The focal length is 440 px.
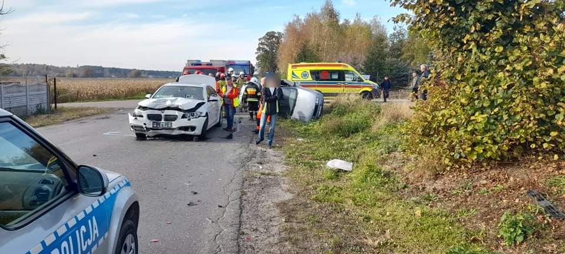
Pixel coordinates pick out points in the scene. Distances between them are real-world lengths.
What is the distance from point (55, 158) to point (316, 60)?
41414mm

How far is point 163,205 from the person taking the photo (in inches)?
224

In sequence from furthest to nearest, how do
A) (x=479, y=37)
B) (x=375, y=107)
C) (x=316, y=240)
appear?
1. (x=375, y=107)
2. (x=479, y=37)
3. (x=316, y=240)

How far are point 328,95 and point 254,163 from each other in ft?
55.6

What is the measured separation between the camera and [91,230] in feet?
8.36

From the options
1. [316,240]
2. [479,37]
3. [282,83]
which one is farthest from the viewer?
[282,83]

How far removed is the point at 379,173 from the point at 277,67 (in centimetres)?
5766

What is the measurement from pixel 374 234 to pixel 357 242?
11.4 inches

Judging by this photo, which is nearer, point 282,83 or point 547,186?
point 547,186

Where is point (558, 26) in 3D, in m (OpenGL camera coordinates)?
(3.20, 1.17, -5.08)

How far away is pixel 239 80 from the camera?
1864 cm

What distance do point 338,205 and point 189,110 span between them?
5840 mm

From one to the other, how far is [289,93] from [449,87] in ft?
30.8

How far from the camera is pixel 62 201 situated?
8.00 ft

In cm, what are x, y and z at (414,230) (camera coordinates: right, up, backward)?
(138, -108, -459)

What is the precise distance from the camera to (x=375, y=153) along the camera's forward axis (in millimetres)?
8148

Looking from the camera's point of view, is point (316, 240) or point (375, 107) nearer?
point (316, 240)

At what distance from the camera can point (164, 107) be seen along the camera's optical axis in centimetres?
1037

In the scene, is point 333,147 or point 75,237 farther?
point 333,147

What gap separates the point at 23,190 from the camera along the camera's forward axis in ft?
7.92

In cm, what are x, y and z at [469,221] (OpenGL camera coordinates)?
(194, -99, -454)

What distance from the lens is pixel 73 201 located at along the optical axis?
2498 mm
